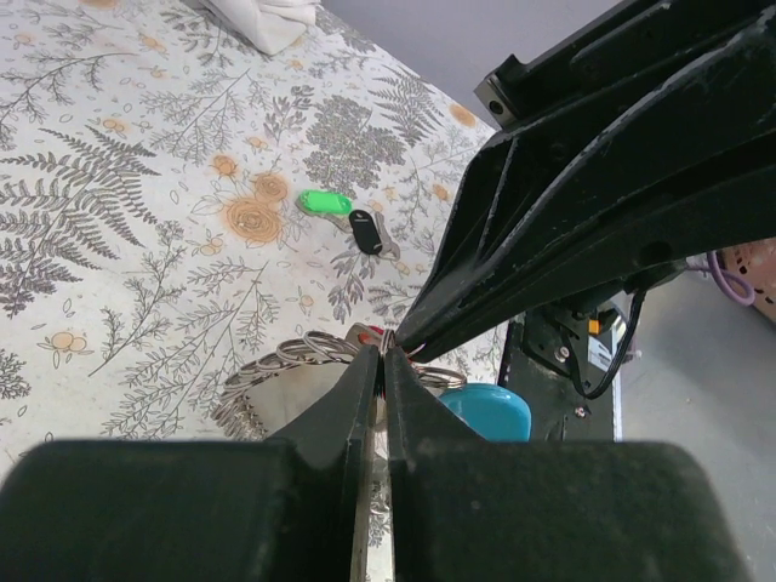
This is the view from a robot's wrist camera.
- If the gripper were to line up with the green key, would it shift left or right?
= left
- How far does the arm still need to advance before the fingertips are even with the green key? [metres] Leave out the unit.
= 0.233
